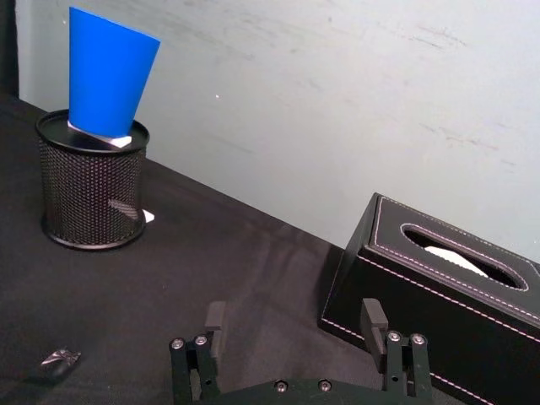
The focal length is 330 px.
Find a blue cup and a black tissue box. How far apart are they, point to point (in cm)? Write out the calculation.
Blue cup: at (106, 74), depth: about 23.3 cm
Black tissue box: at (438, 296), depth: about 24.9 cm
Difference in the image plane: about 29.1 cm
Depth difference = 24.9 - 23.3 = 1.6 cm
Straight-line distance = sqrt(difference in the image plane^2 + depth difference^2) = sqrt(29.1^2 + 1.6^2) = 29.1 cm
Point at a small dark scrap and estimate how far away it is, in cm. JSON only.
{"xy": [58, 358], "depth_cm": 20.4}
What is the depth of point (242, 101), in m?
0.70
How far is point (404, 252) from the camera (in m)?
0.27
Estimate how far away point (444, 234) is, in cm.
33.0
